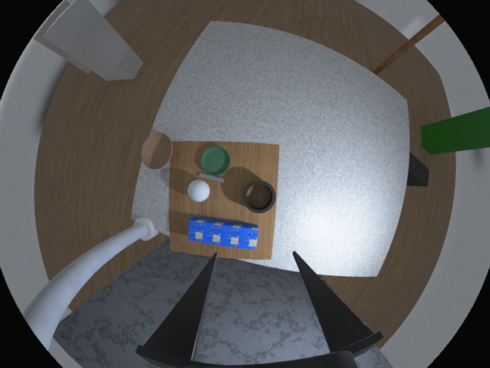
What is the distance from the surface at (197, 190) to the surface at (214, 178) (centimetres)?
About 7.8 centimetres.
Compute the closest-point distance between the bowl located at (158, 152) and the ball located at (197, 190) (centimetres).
About 10.6 centimetres.
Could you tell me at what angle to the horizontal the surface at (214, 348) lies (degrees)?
About 90 deg.
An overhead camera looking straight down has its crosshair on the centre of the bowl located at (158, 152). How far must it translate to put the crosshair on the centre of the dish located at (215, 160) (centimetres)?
About 20.6 centimetres.
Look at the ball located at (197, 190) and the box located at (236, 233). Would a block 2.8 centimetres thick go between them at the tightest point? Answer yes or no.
Yes.
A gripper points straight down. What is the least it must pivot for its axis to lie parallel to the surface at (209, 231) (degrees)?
About 90 deg.
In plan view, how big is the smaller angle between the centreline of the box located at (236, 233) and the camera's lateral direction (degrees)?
About 7 deg.
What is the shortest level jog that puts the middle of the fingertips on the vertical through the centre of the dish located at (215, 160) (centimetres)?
About 16.9 centimetres.
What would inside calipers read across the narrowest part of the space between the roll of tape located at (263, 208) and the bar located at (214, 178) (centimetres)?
About 6.9 centimetres.
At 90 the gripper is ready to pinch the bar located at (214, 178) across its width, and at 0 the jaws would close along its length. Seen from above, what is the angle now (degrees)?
About 14 deg.
